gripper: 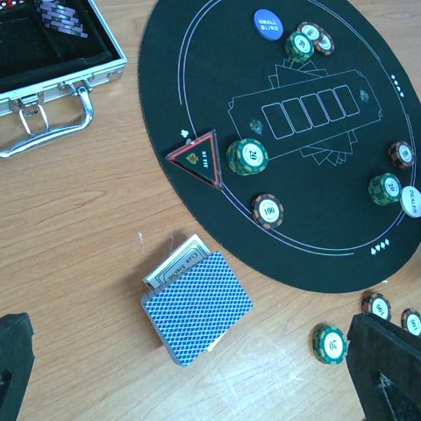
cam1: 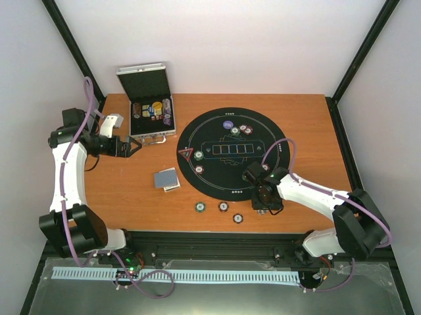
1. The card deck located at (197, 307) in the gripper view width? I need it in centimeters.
8.8 centimetres
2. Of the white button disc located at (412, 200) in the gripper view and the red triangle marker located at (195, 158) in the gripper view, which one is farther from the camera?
the white button disc
